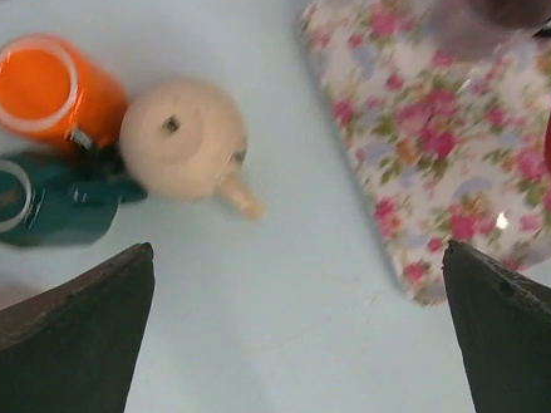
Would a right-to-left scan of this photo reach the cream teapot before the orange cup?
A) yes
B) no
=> A
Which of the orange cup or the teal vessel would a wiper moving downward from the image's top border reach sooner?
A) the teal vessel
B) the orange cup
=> B
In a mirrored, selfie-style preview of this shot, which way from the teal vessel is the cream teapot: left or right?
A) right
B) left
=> B
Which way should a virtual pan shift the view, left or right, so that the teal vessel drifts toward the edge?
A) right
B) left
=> A
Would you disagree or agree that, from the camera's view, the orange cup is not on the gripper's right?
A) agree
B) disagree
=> A
